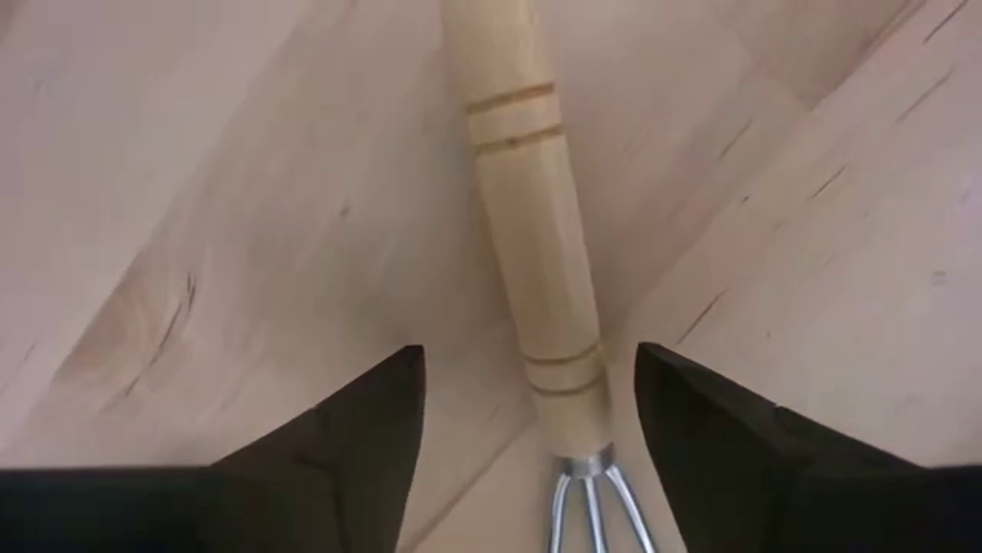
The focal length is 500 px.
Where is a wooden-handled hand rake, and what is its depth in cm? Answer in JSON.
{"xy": [536, 231], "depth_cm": 9.3}
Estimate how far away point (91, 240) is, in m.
0.104
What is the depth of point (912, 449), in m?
0.127
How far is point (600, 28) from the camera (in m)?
0.100
